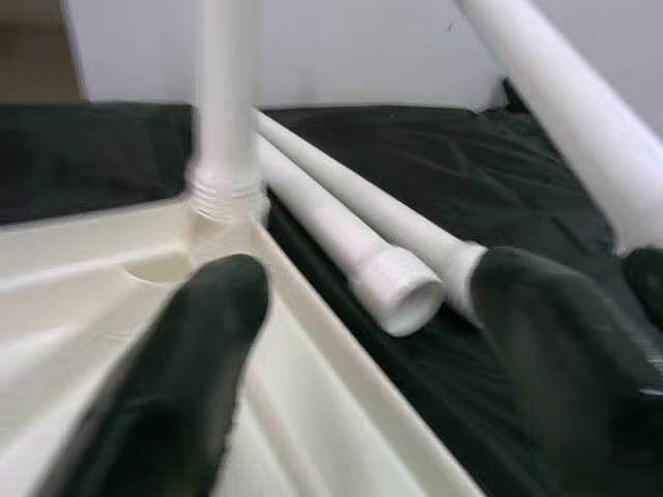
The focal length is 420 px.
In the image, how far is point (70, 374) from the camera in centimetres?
19.2

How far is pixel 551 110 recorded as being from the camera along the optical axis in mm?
224

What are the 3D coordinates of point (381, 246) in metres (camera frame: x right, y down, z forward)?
(0.027, 0.000, 0.270)

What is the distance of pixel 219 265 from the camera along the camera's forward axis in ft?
0.29

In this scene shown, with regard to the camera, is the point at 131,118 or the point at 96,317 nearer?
the point at 96,317

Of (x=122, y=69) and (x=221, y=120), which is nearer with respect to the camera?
(x=221, y=120)

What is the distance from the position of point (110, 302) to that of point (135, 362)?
18.9cm

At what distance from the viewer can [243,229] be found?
26.0 centimetres

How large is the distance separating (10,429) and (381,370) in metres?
0.17

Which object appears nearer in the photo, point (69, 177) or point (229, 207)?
point (229, 207)

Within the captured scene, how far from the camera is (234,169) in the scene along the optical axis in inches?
9.65

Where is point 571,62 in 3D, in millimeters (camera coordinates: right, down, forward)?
(124, -99, 225)

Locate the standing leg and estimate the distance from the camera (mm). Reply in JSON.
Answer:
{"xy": [227, 104], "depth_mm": 225}

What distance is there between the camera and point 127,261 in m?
0.24

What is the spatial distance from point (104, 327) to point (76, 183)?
180 millimetres

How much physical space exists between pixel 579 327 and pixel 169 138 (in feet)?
1.46

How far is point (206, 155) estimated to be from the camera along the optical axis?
0.786ft

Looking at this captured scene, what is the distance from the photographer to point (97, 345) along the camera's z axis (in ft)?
0.67
